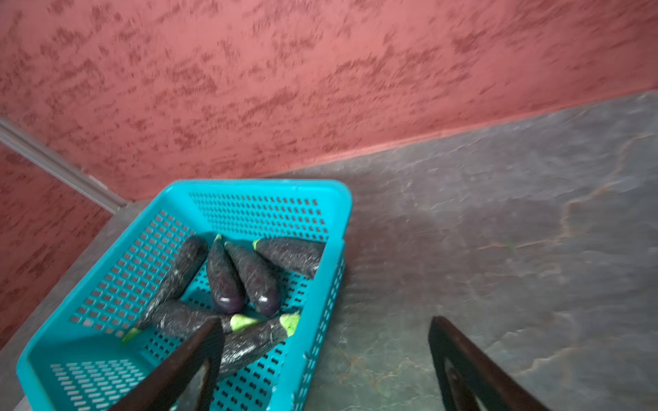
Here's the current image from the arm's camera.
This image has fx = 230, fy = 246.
**Question:** You're looking through the wrist camera. How would you move to aim straight at the teal basket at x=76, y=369?
**Answer:** Left: 283 millimetres, then down: 188 millimetres

**Question:** Forward distance along the tool axis, fingertips to the teal basket?
**Answer:** 90 millimetres

